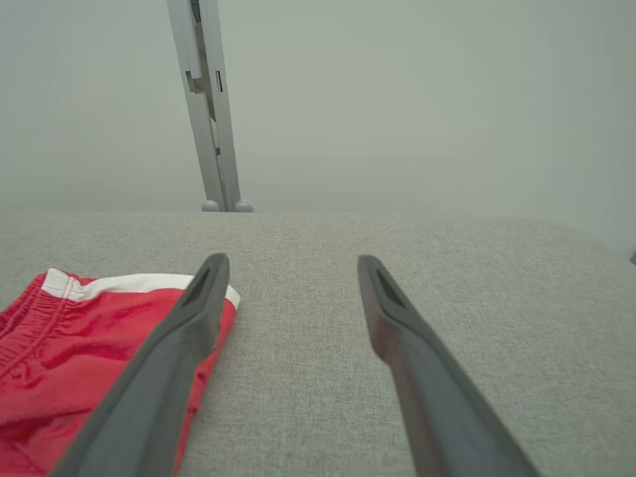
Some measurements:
- From this vantage point, how far off is the surface at <562, 41> (centimetres)?
- From where the picture was taken, the surface at <562, 41> is about 56.6cm away.
- Check: the surface at <356, 180> nearer than 51cm to camera? Reply YES or NO.
- NO.
- Guess how far the surface at <442, 389> is from the lens. Use centimetres.
- The picture puts the surface at <442, 389> at a depth of 6.6cm.
- Is the surface at <619, 309> less than 20cm out from the lens? Reply YES or NO.
- NO.
- At what distance from the camera does the surface at <189, 309> appear (centimetres)?
- The surface at <189, 309> is at a depth of 7.9cm.
- Please report the distance between the lens and the surface at <30, 317>. Use centimetres.
- Along the camera's viewing axis, the surface at <30, 317> is 17.7cm out.
